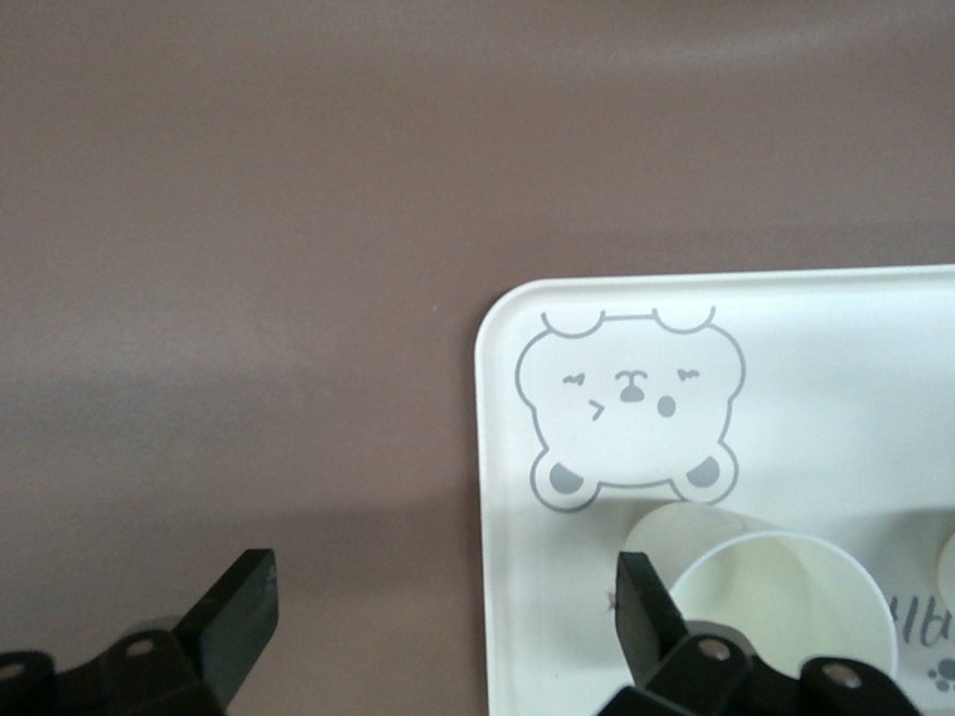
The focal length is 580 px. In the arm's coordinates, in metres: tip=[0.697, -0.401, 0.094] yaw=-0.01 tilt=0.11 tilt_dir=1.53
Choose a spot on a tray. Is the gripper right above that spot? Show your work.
Tray: pixel (794, 391)
Spot straight below the gripper: (459, 507)
Offset right in the picture ≈ 0.153 m
Offset up in the picture ≈ 0.050 m
Picture right, in the arm's axes = (cos(yaw), sin(yaw)) = (cos(-0.01), sin(-0.01)) = (1.000, -0.010)
Picture up, in the arm's axes = (-sin(yaw), cos(yaw)) = (0.010, 1.000)
Move = offset right * picture right + offset up * picture up = 0.153 * (1.000, -0.010) + 0.050 * (0.010, 1.000) = (0.153, 0.048) m
New position = tip + move = (0.697, -0.401) + (0.153, 0.048) = (0.850, -0.353) m
Length of the move = sqrt(0.153^2 + 0.048^2) = 0.160 m
Lined up (within 0.02 m)? 0.160 >= 0.02, so no
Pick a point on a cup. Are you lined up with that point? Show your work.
Cup: pixel (791, 589)
Spot straight below the gripper: (459, 507)
Offset right in the picture ≈ 0.131 m
Offset up in the picture ≈ -0.028 m
Picture right, in the arm's axes = (cos(yaw), sin(yaw)) = (cos(-0.01), sin(-0.01)) = (1.000, -0.010)
Picture up, in the arm's axes = (-sin(yaw), cos(yaw)) = (0.010, 1.000)
Move = offset right * picture right + offset up * picture up = 0.131 * (1.000, -0.010) + (-0.028) * (0.010, 1.000) = (0.131, -0.029) m
New position = tip + move = (0.697, -0.401) + (0.131, -0.029) = (0.828, -0.430) m
Length of the move = sqrt(0.131^2 + (-0.029)^2) = 0.134 m
Lined up (within 0.02 m)? 0.134 >= 0.02, so no
